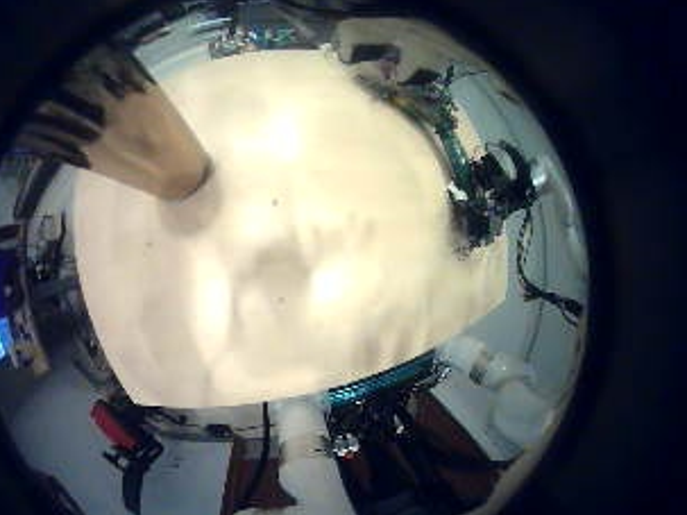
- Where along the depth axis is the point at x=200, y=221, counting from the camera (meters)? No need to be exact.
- 0.17 meters
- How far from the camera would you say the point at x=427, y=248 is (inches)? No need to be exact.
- 13 inches
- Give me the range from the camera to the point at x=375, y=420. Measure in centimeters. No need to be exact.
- 37 centimeters
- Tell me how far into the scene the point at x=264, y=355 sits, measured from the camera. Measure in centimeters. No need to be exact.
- 20 centimeters
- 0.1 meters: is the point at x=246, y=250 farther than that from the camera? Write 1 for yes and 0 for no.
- 1
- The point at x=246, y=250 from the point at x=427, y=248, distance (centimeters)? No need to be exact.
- 30 centimeters
